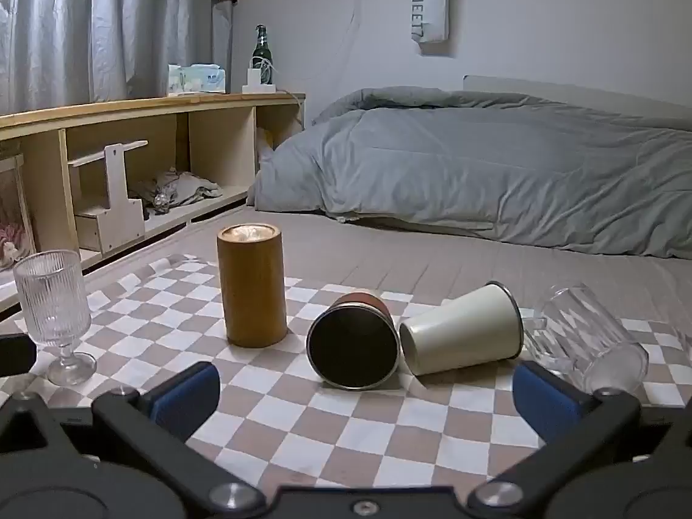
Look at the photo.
1. Which of the cream tapered metal cup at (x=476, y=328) or the tall brown wooden cylinder at (x=249, y=251) would come nearer the other if slid leftward in the camera's view?
a) the tall brown wooden cylinder
b) the cream tapered metal cup
b) the cream tapered metal cup
2. Of the two ends of the x-interval covering the tall brown wooden cylinder at (x=249, y=251) and the cream tapered metal cup, which, right or left, is set by the cream tapered metal cup?
a) left
b) right
b) right
